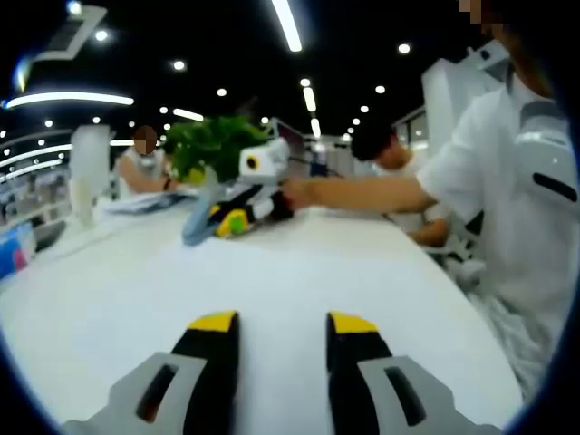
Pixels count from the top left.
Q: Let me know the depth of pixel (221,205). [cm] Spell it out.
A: thirty-one centimetres
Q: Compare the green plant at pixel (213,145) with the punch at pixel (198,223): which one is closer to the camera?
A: the punch
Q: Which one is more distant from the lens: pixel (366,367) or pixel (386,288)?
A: pixel (386,288)
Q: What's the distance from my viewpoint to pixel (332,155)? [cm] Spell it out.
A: six hundred six centimetres
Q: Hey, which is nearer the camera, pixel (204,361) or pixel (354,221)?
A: pixel (204,361)
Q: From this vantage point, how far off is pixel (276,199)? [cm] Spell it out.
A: thirty-three centimetres
